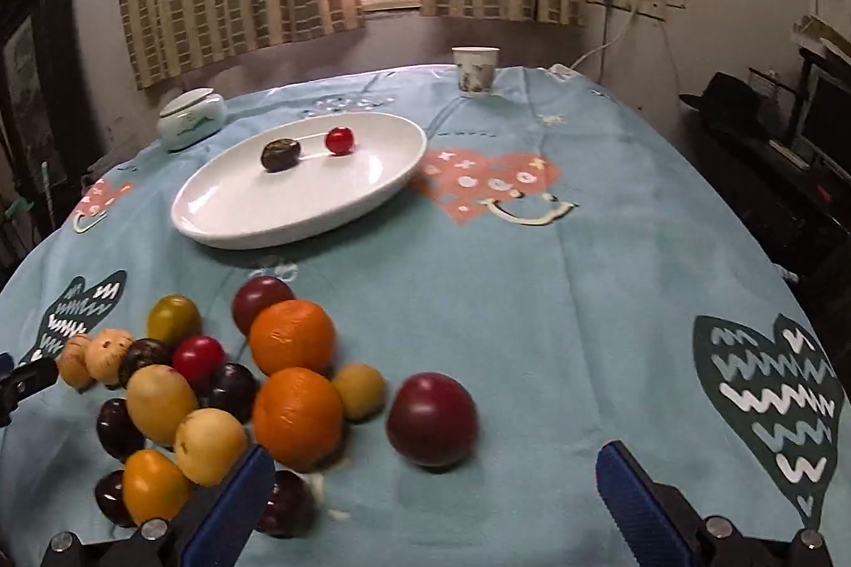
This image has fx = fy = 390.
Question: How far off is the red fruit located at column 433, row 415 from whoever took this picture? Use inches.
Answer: 5.9

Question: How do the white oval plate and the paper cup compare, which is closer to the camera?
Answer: white oval plate

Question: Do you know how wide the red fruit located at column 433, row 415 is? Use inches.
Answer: 1.5

